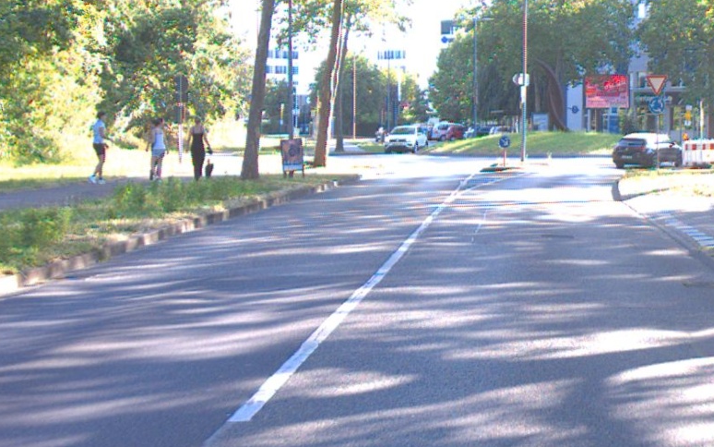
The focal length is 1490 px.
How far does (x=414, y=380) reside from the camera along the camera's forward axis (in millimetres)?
8924

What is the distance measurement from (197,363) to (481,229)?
13.2 meters

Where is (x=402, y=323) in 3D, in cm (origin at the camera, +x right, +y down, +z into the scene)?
(36, 74, 1159)

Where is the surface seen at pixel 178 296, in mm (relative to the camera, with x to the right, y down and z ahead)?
(-1578, 615, 13755)

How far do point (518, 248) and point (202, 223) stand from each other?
7.36 m

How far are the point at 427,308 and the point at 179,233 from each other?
10.7 meters

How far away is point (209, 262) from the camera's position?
17718mm

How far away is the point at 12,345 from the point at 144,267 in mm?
6101

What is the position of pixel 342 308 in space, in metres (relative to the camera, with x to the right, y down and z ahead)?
(-0.11, 0.67, 12.61)

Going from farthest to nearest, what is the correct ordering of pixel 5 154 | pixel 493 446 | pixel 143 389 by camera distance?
pixel 5 154, pixel 143 389, pixel 493 446

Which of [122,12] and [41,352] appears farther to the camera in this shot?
[122,12]

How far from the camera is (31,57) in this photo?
59.8 metres

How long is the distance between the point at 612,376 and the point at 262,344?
261 centimetres

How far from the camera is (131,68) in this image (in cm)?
7991

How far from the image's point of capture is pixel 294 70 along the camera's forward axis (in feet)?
142

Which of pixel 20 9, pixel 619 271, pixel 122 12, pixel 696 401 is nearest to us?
pixel 696 401

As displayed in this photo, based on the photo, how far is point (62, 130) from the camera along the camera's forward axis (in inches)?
2467

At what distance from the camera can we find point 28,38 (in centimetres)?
5412

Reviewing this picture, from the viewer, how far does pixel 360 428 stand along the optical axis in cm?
758

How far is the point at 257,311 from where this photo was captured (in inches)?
496

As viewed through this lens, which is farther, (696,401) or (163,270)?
(163,270)

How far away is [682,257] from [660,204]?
12.2m

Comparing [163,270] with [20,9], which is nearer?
[163,270]
